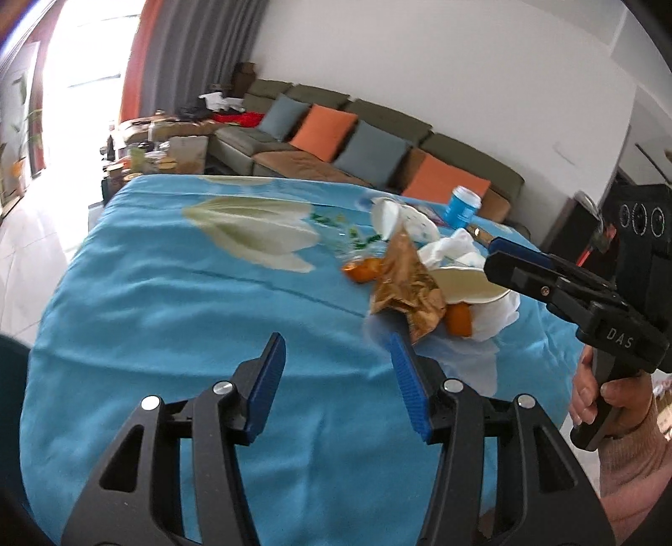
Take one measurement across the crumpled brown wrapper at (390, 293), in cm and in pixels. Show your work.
Real span ≈ 5.7 cm
Edges: (370, 305), (428, 271)
Apparent span = √((428 − 370)² + (305 − 271)²) = 67 px
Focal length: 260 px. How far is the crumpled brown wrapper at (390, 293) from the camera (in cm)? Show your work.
Depth = focal length × real span ÷ apparent span = 260 × 5.7 ÷ 67 = 22.1 cm
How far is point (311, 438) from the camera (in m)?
0.12
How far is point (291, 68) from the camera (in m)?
2.17
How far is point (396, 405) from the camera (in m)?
0.15
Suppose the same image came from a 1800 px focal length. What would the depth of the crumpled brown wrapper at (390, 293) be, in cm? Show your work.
Depth = focal length × real span ÷ apparent span = 1800 × 5.7 ÷ 67 = 153.1 cm
